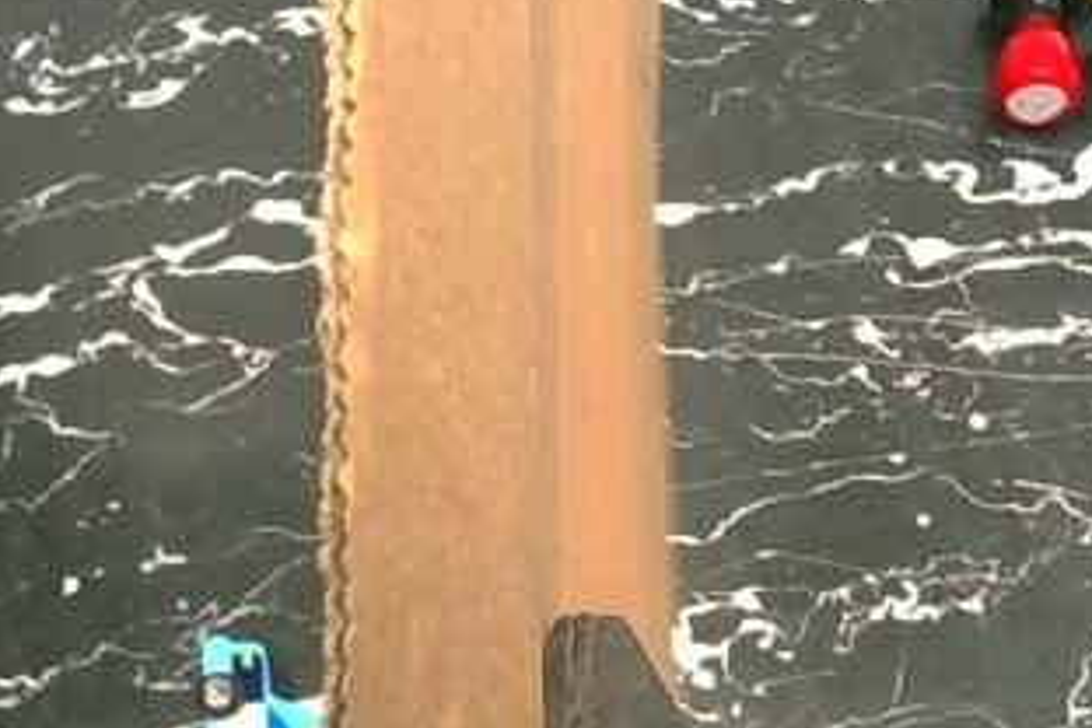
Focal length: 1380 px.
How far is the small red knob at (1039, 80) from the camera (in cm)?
57.5
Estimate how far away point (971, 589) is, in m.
0.503
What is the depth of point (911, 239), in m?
0.570
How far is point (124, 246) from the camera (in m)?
0.570
